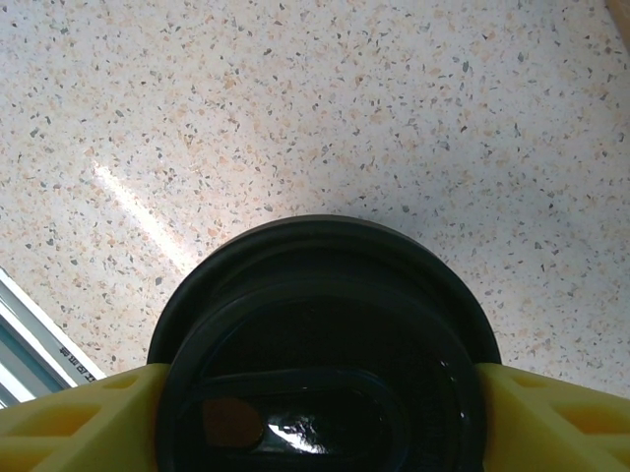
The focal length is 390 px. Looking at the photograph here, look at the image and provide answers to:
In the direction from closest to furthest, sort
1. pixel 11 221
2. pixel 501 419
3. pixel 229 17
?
pixel 501 419 → pixel 229 17 → pixel 11 221

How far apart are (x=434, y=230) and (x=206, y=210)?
4.68 inches

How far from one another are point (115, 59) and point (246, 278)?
0.171 metres

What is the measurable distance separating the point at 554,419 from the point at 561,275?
0.530 feet

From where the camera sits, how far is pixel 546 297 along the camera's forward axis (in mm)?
201

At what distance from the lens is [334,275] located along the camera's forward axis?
0.253 ft

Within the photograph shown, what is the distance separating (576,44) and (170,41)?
0.197 m

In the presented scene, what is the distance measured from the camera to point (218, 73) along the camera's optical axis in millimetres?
191

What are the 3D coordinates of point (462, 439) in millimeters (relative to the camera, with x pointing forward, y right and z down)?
(80, 31, 42)

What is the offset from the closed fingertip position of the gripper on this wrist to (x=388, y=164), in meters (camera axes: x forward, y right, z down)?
(0.101, 0.035, -0.073)

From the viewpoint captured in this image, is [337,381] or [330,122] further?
[330,122]

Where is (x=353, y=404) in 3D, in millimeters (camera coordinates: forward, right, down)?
(83, 8, 36)

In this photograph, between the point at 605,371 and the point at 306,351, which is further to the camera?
the point at 605,371

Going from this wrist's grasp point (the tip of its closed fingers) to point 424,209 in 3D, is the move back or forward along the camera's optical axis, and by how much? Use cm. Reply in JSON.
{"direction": "forward", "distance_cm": 10.4}

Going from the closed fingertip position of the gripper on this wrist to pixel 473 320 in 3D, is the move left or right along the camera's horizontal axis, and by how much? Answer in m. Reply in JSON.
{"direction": "right", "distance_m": 0.035}

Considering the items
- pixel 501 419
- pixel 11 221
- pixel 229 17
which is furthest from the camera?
pixel 11 221

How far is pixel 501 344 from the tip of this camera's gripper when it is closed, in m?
0.151

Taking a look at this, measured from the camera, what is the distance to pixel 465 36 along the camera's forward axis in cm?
18.4

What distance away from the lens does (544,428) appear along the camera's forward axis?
6.3 centimetres

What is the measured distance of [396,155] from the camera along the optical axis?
0.194m

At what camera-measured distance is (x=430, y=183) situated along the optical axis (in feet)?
0.639

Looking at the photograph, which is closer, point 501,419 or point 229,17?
point 501,419

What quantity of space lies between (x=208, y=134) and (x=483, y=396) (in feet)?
0.557

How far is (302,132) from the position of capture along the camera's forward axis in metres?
0.194

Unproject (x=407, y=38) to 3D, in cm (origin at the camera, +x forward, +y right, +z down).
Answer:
(18.5, 4.4, -9.7)

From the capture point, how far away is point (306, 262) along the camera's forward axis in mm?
83

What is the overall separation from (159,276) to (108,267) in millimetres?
29
